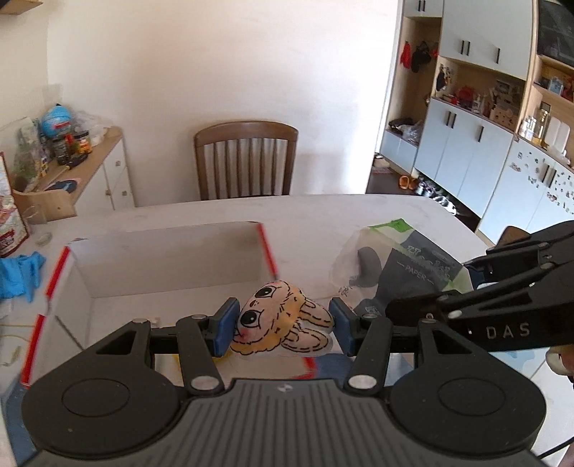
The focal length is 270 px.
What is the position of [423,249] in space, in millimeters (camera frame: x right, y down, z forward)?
(95, 7, 166)

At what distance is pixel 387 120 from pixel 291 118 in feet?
7.429

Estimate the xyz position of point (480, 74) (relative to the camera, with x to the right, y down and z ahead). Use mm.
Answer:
(1905, -1597, 1707)

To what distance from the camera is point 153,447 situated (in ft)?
0.117

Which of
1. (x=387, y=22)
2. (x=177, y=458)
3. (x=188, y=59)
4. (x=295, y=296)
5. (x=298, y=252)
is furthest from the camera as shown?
(x=387, y=22)

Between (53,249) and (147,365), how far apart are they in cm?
56.4

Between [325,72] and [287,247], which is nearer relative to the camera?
[287,247]

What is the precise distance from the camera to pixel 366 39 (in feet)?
3.274

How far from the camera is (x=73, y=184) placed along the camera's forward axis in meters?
0.569

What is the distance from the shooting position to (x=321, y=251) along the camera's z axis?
489mm

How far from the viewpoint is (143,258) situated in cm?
33.4

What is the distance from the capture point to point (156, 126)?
1.007 metres

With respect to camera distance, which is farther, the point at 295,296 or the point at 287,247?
the point at 287,247

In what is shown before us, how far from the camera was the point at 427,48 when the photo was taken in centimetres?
218.4

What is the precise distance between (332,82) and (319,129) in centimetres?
25.4

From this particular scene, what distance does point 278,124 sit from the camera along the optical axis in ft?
3.600

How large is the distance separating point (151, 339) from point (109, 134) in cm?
118.1

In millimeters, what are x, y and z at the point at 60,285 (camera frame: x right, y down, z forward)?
(-278, 57, 243)

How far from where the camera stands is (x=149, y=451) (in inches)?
1.36

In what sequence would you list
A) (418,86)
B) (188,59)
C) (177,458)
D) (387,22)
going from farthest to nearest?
(418,86)
(387,22)
(188,59)
(177,458)

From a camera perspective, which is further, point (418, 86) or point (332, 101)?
point (418, 86)

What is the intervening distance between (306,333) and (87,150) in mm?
1038

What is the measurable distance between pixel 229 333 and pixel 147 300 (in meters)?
0.306
